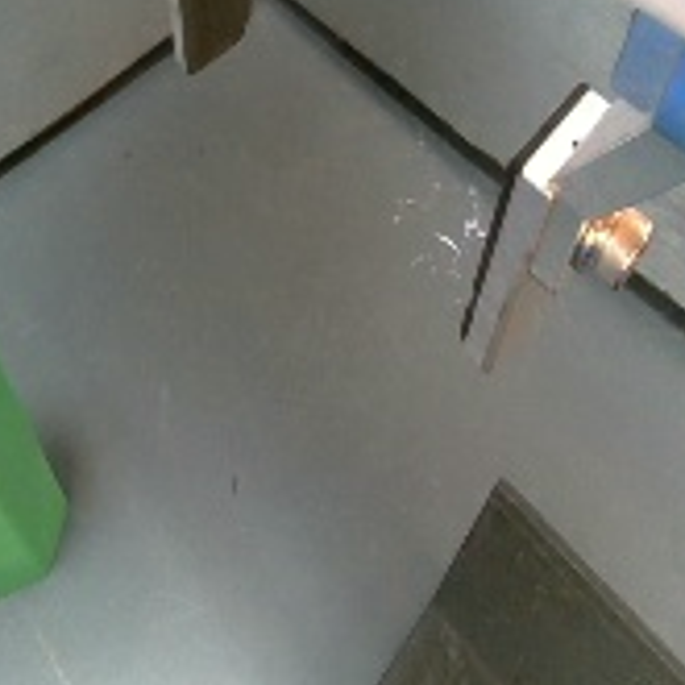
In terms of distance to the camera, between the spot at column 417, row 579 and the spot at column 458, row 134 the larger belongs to the spot at column 458, row 134.
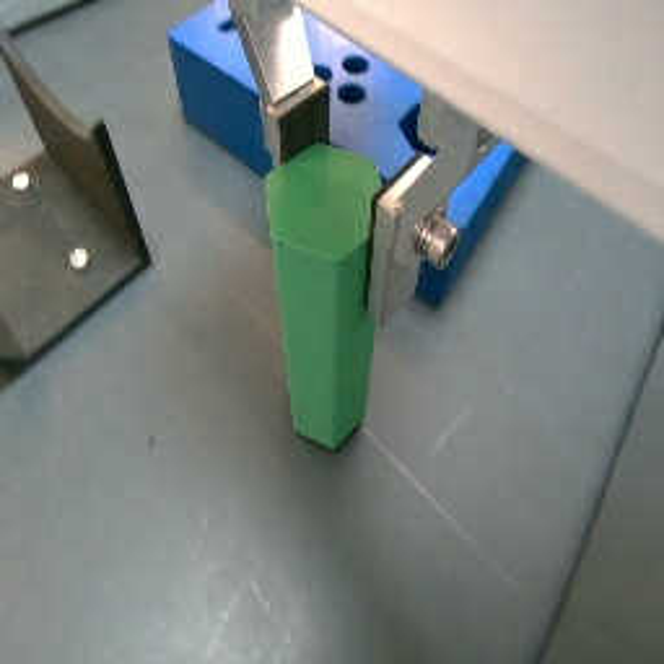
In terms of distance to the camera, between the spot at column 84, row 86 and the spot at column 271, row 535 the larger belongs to the spot at column 84, row 86.
